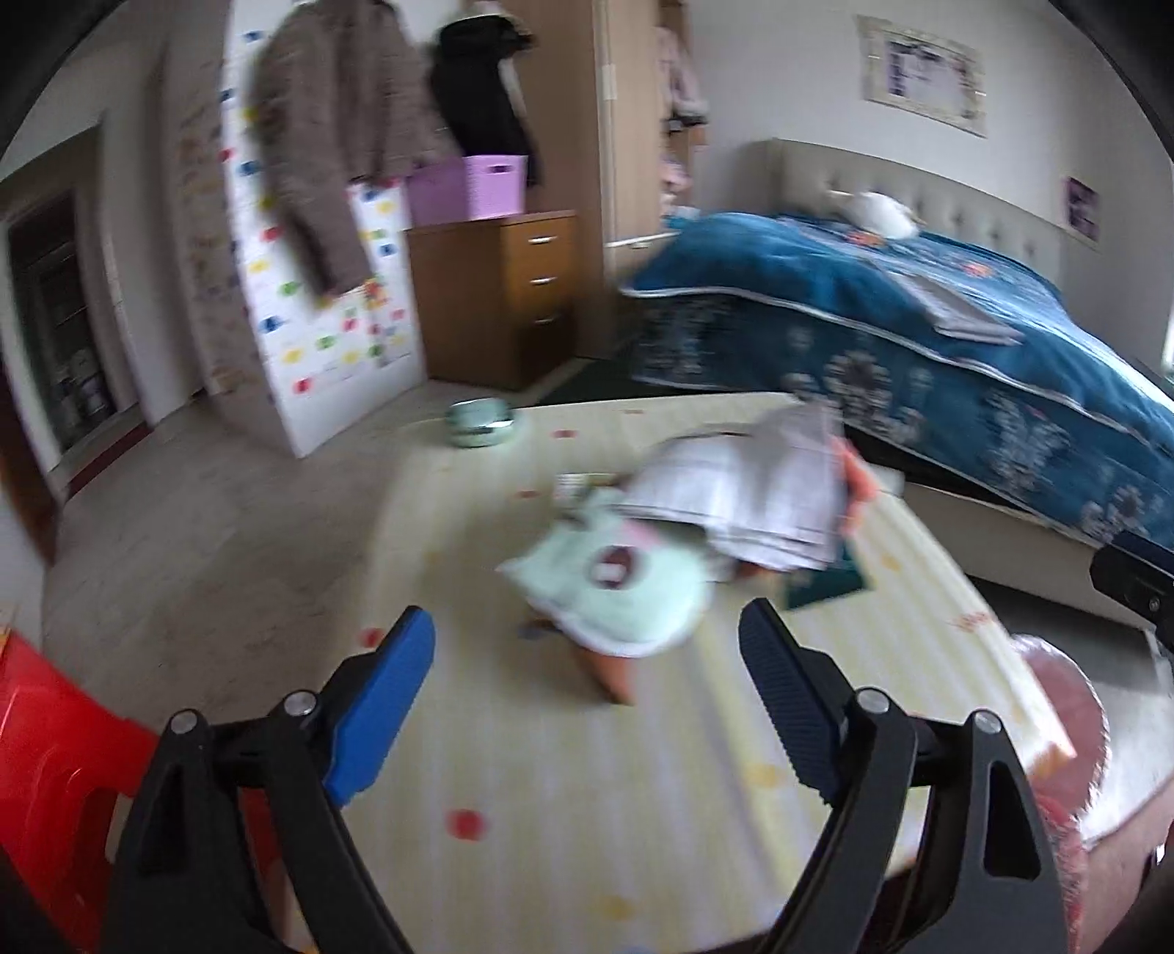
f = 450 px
[request] Tapping the blue cover at (918, 346) on its right edge sends it which way, away from the centre or toward the centre of the image?
[reply] Toward the centre
[request] From which side should air be blown at the blue cover at (918, 346) to move it away from the photo's middle, left or right?
[reply] Left
[request] Pushed sideways the short way to the frame's border, which border does the dark green packet at (830, 584) hit, left or right?
[reply] Right
